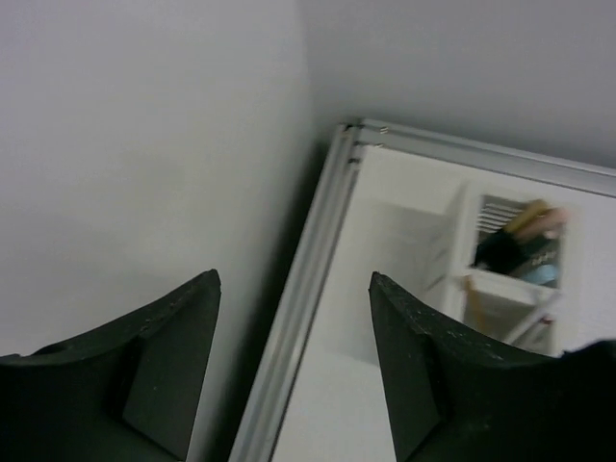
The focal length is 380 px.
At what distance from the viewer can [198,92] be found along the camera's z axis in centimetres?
29.3

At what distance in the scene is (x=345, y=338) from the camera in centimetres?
44.5

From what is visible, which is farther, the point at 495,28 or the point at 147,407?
the point at 495,28

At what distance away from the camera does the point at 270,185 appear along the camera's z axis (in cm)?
50.3

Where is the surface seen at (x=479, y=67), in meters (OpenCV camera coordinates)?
(0.200, -0.195, 0.446)

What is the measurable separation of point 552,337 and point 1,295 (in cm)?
37.1

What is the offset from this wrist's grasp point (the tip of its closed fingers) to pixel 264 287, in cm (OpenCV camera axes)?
(-6.4, 6.4, 41.2)

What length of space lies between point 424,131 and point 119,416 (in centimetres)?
54.8

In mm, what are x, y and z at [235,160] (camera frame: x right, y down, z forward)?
(-78, -73, 385)

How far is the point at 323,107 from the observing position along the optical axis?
601 millimetres

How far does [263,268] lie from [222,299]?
121 mm

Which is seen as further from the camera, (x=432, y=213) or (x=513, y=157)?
(x=513, y=157)

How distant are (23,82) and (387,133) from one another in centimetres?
46.2

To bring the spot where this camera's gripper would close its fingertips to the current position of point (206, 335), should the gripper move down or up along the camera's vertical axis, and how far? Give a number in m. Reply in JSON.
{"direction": "down", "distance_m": 0.018}

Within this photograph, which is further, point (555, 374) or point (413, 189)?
point (413, 189)

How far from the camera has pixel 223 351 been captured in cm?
46.7

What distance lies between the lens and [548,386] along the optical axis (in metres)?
0.04

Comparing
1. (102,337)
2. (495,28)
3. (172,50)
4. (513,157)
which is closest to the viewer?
(102,337)

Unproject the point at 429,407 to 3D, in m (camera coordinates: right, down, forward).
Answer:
(0.024, 0.036, 0.076)

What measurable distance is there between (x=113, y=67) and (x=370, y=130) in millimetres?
406

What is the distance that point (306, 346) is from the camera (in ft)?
1.48

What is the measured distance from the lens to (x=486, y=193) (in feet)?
1.15

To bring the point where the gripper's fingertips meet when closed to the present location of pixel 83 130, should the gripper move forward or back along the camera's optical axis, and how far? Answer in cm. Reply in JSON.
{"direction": "forward", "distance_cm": 4.7}

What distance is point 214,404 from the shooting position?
1.531ft

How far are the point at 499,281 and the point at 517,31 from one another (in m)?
0.27

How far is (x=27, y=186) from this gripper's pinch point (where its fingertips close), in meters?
0.13

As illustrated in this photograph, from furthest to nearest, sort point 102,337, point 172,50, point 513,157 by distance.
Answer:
point 513,157 > point 172,50 > point 102,337
